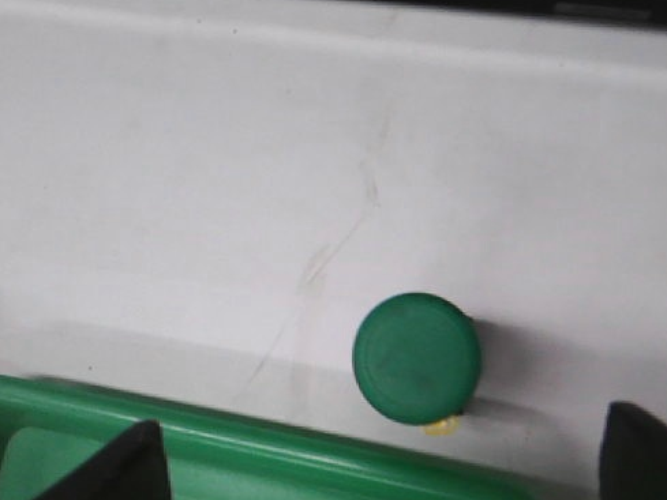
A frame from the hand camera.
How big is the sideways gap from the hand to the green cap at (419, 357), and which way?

0.9 cm to the right

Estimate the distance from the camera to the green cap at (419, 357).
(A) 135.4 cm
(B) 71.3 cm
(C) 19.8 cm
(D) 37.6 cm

C

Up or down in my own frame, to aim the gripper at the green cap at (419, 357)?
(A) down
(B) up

A

